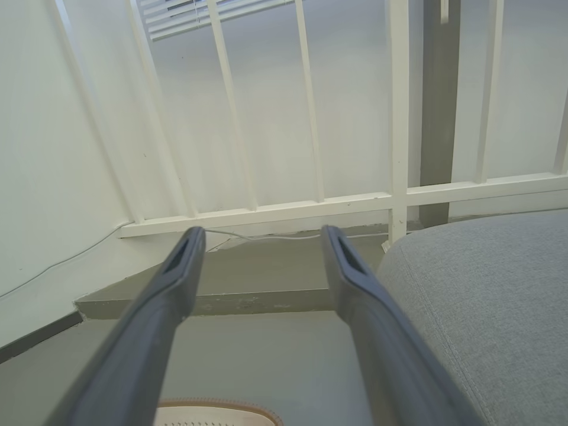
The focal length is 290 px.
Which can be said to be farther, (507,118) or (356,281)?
(507,118)

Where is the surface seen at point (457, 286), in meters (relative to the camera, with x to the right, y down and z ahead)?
(0.193, 0.083, 0.344)

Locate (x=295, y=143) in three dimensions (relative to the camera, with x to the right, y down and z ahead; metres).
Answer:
(0.036, -0.221, 0.932)

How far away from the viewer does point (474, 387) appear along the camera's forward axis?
25.2 cm

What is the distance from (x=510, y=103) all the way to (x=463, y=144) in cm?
17.5

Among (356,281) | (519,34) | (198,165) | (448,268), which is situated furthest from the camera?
(198,165)

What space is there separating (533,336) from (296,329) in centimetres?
54.0

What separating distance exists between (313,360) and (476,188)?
1.873 ft

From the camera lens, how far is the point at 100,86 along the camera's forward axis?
0.76m

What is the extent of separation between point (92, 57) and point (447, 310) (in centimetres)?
97.8

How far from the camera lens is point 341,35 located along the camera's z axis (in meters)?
0.80

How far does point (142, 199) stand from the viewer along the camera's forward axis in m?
0.91

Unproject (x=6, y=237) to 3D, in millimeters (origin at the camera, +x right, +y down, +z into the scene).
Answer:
(-749, 67, 692)

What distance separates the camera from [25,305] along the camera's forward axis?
752mm

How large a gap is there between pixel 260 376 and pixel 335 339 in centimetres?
19.2

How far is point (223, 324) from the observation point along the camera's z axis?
2.555 ft

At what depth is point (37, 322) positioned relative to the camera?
2.570 ft

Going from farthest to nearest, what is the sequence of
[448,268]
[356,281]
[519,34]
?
[519,34]
[448,268]
[356,281]

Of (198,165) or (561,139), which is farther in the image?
(198,165)

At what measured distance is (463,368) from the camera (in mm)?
270

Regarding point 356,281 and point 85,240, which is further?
point 85,240

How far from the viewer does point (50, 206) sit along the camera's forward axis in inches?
29.33

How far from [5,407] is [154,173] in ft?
2.38
